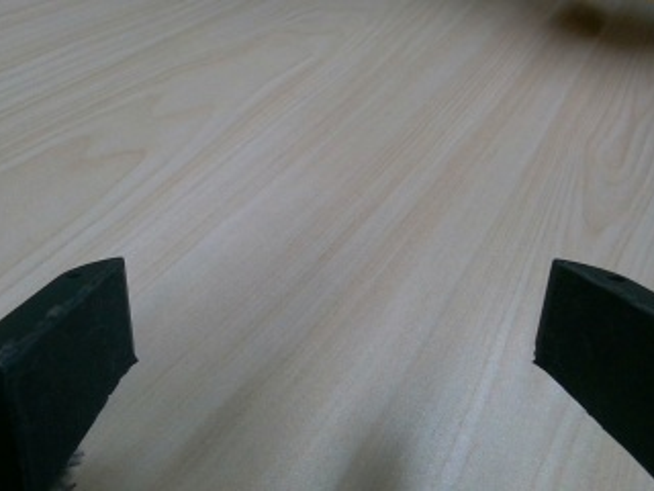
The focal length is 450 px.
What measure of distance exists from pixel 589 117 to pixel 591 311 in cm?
22.1

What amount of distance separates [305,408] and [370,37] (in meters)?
0.216

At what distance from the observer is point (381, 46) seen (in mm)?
257

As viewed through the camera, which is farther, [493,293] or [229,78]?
[229,78]

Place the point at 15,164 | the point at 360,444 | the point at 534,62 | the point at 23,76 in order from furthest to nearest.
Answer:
the point at 534,62, the point at 23,76, the point at 15,164, the point at 360,444

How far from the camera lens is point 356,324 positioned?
0.491 ft

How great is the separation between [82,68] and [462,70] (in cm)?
20.1

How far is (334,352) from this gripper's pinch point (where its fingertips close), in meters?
0.039

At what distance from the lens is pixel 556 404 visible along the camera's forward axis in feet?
0.483

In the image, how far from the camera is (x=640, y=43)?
319mm

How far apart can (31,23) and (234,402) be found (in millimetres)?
216

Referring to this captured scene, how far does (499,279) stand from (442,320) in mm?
32

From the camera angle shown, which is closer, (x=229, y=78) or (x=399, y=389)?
(x=399, y=389)

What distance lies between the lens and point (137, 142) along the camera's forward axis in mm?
178

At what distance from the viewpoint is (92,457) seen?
11.1 centimetres

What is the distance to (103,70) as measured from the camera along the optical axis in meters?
0.200

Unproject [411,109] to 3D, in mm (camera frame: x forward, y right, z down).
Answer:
(226, 42, -68)

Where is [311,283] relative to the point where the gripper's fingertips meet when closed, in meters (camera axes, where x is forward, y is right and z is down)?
(0.041, -0.007, 0.006)

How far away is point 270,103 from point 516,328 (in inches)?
5.60

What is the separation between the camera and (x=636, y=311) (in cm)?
6.5

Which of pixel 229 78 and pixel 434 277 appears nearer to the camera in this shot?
pixel 434 277

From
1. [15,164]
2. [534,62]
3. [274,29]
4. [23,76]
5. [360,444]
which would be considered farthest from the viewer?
[534,62]

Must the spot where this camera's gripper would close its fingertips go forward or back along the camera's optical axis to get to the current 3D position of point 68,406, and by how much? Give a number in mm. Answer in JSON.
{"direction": "back", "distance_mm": 47}

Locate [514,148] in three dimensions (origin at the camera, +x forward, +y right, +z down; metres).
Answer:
(0.223, 0.091, -0.047)

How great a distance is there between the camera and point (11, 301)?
12.9 cm

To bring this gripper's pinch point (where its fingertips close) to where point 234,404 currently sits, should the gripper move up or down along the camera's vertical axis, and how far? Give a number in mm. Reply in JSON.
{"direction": "down", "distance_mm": 38}

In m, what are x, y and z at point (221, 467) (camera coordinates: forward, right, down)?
(0.116, -0.028, 0.059)
